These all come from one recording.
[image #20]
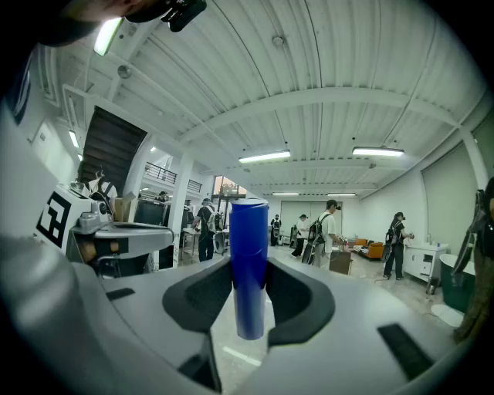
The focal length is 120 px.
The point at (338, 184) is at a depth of 14 ft.
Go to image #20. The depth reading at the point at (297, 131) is 7 ft.
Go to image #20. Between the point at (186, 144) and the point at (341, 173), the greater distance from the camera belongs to the point at (341, 173).
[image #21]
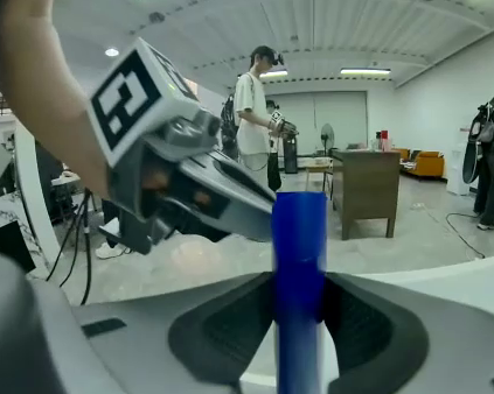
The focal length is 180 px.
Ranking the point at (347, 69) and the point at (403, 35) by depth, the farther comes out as the point at (347, 69).
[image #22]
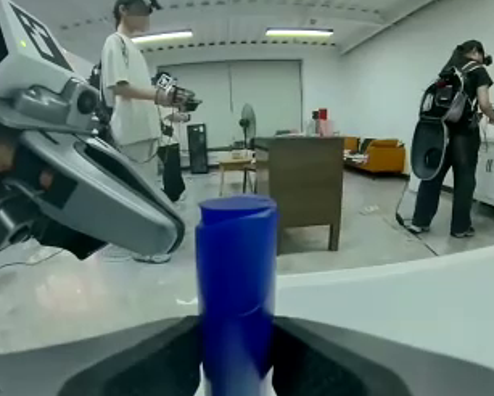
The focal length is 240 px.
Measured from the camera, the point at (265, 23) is 13 ft away.
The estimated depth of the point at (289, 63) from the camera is 17 ft.
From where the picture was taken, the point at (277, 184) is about 5 ft away.
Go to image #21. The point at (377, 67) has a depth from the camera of 10 ft.
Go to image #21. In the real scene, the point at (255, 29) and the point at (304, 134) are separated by 11 ft, point to point.
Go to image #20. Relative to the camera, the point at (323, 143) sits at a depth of 7 ft.
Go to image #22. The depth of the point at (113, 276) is 5 ft.
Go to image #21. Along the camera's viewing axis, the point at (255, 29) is 8 ft out.
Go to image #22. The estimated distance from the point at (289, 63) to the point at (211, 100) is 6 ft.
